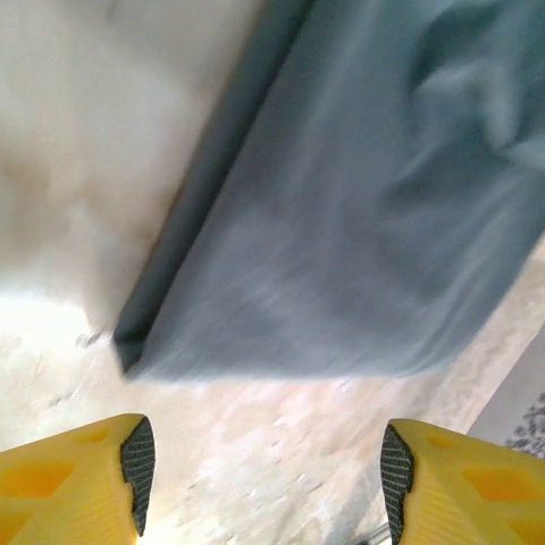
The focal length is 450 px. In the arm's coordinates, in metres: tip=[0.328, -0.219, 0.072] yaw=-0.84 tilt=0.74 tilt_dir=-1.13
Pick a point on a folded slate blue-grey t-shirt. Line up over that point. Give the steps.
Folded slate blue-grey t-shirt: at (362, 227)
Spot straight below the gripper: (163, 332)
Error right in the image ≈ 0.078 m
Error up in the image ≈ 0.003 m
Image right, in the arm's axes = (cos(yaw), sin(yaw)) = (cos(-0.84), sin(-0.84)) = (0.667, -0.745)
Image up, in the arm's axes = (-sin(yaw), cos(yaw)) = (0.745, 0.667)
Move = error right × image right + error up × image up = 0.078 × (0.667, -0.745) + 0.003 × (0.745, 0.667) = (0.054, -0.056) m
New position = tip + move = (0.328, -0.219) + (0.054, -0.056) = (0.382, -0.275) m
Length of the move = √(0.054² + (-0.056)²) = 0.078 m
Lined up before moving (within 0.02 m)? 0.078 ≥ 0.02, so no
